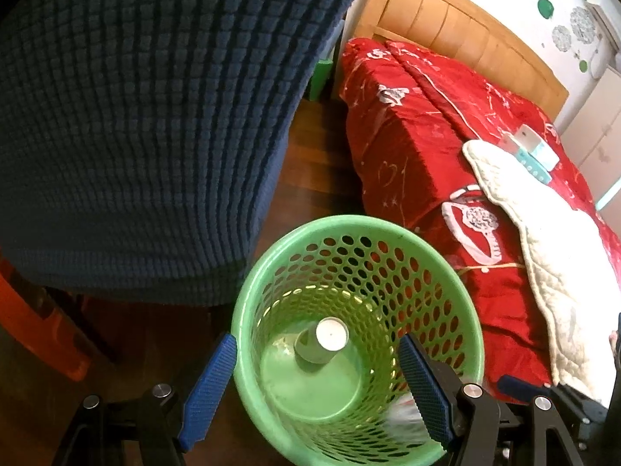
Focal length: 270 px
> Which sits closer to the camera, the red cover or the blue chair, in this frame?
blue chair
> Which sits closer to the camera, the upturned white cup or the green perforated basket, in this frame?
green perforated basket
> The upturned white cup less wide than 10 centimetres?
Yes
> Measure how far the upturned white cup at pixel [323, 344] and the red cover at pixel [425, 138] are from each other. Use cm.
47.6
